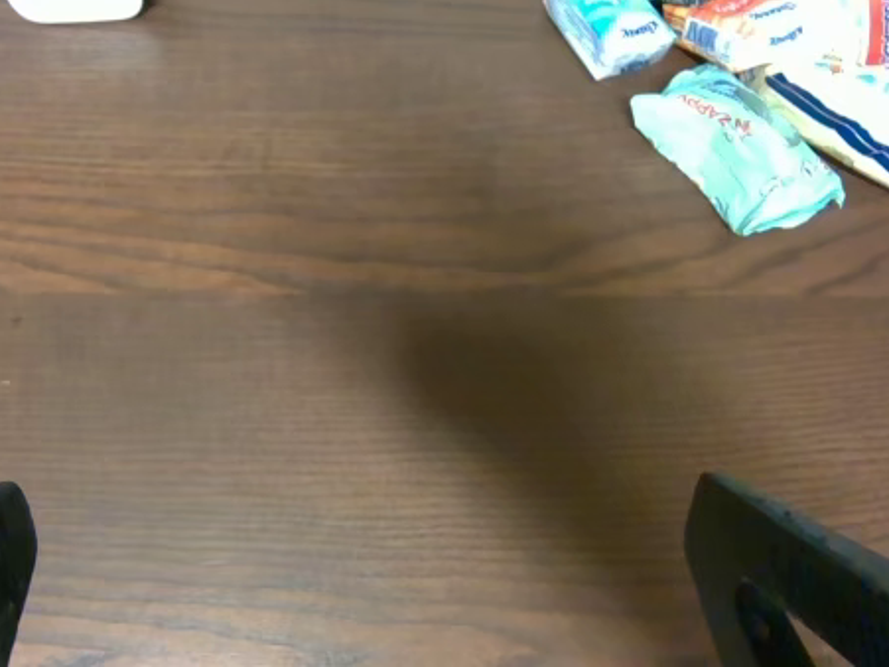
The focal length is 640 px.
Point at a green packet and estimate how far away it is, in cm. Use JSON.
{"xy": [708, 123], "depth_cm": 36.3}
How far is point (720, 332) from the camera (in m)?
0.35
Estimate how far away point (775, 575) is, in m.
0.08
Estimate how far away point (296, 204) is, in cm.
38.4
